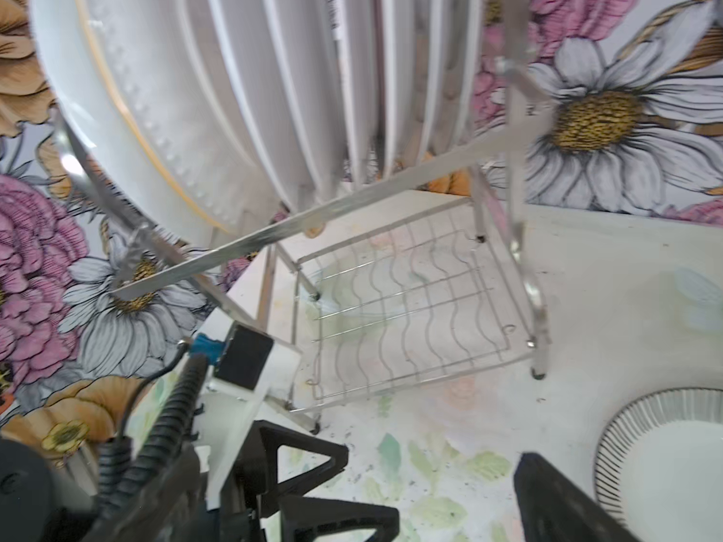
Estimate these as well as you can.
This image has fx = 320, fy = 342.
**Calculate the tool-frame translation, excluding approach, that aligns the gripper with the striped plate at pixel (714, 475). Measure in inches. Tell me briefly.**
It's 13.1 in to the right and 7.8 in down.

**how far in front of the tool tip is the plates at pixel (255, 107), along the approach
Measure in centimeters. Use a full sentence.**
The axial distance from the jaws to the plates at pixel (255, 107) is 13.4 cm.

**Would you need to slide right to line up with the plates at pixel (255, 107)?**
No.

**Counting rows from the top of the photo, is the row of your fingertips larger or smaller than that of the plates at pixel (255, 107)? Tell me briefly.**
The row number is larger for the fingertips.

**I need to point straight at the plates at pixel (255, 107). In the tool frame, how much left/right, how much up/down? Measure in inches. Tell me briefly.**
Go 2.3 in to the left and 3.5 in up.

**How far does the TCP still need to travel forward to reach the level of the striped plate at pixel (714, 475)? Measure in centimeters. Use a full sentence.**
Ignoring sideways offset, the striped plate at pixel (714, 475) is ahead of the fingertips along the gripper's pointing direction by 13.7 cm.

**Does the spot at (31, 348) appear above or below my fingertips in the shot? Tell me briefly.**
The spot at (31, 348) appears above the fingertips in the shot.

